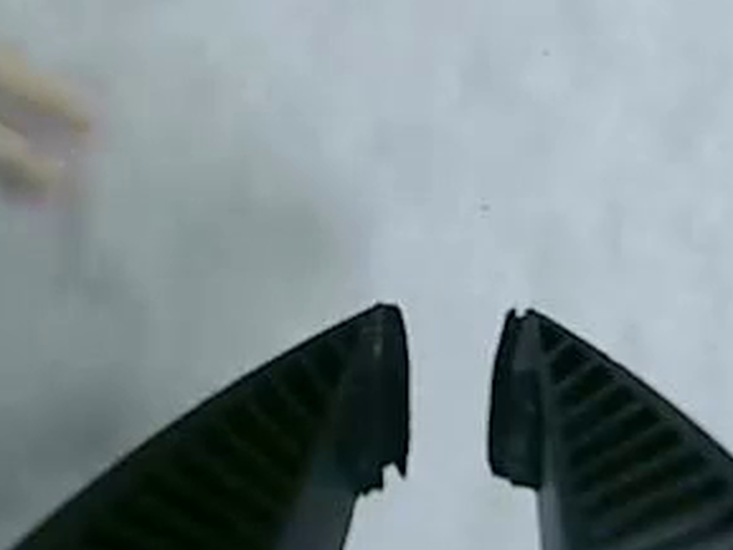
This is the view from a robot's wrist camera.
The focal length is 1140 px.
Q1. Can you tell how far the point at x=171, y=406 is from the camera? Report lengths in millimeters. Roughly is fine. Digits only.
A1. 141

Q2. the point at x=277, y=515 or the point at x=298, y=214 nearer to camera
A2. point at x=277, y=515

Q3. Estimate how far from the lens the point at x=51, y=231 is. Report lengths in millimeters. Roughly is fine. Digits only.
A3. 139

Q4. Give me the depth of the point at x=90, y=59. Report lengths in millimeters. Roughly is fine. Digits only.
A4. 142

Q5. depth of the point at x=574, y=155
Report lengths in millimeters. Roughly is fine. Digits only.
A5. 157

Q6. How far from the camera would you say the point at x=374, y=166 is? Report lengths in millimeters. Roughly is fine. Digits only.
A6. 149

